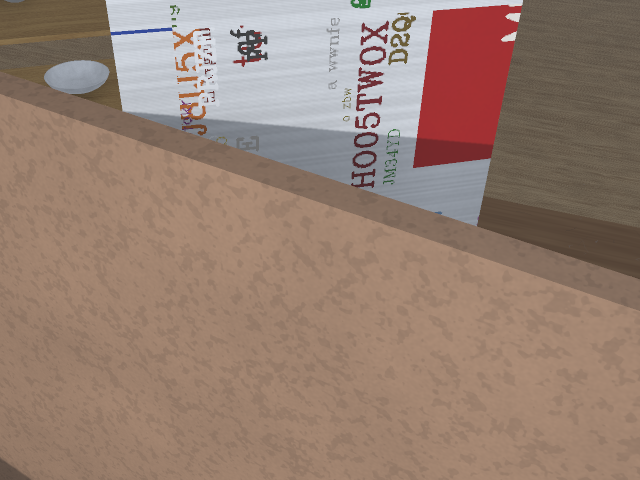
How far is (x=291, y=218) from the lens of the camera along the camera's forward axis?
0.11 metres

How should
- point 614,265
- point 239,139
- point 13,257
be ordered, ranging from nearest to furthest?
point 239,139, point 13,257, point 614,265

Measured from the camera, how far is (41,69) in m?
2.09

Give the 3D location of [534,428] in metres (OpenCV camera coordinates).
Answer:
(0.032, 0.028, 0.112)

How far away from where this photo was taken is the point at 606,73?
2.21 m

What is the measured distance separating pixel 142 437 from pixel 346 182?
0.261 ft

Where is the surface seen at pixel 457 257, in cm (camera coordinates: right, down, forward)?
(1.8, 0.2, 10.1)

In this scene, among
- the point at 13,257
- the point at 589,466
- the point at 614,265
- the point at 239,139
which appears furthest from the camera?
the point at 614,265

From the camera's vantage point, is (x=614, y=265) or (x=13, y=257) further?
(x=614, y=265)

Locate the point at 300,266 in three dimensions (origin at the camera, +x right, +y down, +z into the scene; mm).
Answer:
(-3, 4, 117)

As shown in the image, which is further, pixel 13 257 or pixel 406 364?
pixel 13 257

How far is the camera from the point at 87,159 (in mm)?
128

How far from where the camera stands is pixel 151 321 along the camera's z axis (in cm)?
14.6

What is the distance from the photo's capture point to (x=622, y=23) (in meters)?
2.50

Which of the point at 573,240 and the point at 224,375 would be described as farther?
the point at 573,240

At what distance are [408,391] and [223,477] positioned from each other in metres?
0.07

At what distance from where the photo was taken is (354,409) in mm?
131

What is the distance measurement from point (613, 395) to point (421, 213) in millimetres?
36

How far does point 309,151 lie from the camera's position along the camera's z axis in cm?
14.1

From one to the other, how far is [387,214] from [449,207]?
0.06m

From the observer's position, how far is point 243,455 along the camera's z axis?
0.16 meters

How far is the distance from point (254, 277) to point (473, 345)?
1.47 inches

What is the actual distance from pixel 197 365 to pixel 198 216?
0.126 ft
